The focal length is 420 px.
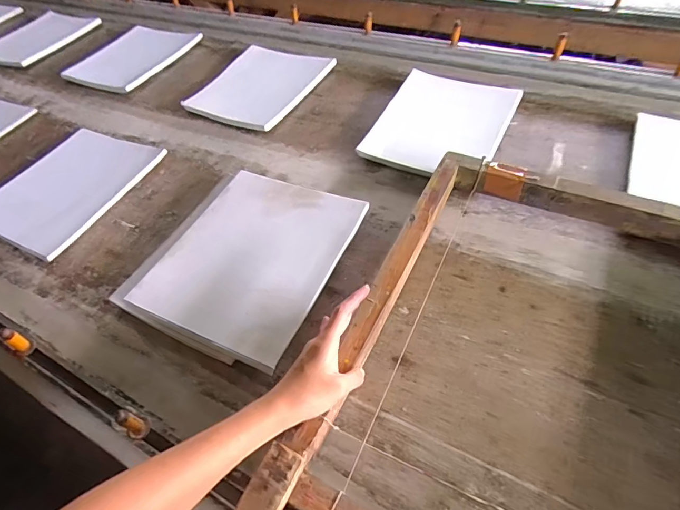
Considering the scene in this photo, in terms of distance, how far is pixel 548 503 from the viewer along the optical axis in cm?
39.0

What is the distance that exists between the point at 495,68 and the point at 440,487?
31.06 inches

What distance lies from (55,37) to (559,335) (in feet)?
4.648

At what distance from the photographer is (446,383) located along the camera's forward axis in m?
0.465

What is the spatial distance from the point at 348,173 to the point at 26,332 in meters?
0.521

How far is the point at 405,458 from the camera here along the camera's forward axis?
1.364 feet

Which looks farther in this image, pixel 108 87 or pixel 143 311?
pixel 108 87

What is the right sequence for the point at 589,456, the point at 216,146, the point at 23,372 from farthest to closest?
1. the point at 216,146
2. the point at 23,372
3. the point at 589,456

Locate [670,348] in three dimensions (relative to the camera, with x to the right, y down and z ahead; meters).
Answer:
(0.351, 0.100, 0.487)

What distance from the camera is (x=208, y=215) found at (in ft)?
1.970

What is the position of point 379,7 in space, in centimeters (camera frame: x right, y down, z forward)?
(11.8, -77.3, 132.1)

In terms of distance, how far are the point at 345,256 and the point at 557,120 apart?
1.558ft

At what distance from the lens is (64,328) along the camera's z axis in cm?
52.1

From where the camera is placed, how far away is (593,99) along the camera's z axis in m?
0.810

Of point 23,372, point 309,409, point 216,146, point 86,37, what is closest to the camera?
point 309,409

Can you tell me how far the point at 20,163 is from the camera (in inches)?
29.45

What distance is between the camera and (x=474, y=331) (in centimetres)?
50.3

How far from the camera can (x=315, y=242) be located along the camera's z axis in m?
0.552

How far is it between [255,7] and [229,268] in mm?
1398

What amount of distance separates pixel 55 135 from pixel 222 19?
1.797ft

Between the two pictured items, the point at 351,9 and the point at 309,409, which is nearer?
the point at 309,409

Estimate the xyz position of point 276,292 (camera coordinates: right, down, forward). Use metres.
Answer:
(-0.080, 0.046, 0.506)
